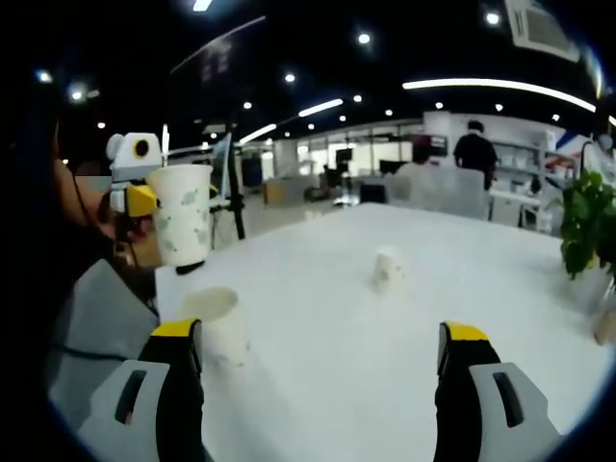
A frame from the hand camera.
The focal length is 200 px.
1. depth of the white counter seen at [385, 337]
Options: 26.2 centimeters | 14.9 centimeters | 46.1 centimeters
26.2 centimeters
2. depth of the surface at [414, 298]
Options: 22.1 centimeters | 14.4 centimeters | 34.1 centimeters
34.1 centimeters
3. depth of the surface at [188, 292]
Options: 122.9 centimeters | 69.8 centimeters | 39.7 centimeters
39.7 centimeters
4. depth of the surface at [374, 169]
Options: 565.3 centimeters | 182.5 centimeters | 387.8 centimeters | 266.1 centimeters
565.3 centimeters
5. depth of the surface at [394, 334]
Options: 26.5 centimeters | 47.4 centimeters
26.5 centimeters
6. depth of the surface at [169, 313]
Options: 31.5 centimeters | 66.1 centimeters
31.5 centimeters
